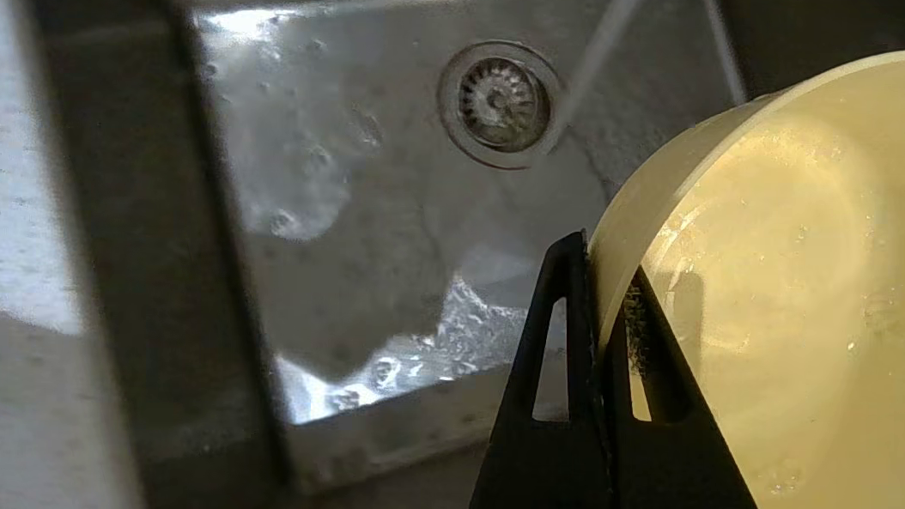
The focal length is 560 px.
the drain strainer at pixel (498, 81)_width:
4 inches
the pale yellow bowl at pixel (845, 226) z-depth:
7 inches
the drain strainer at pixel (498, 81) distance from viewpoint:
20 inches
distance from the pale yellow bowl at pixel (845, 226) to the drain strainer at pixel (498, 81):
15 inches
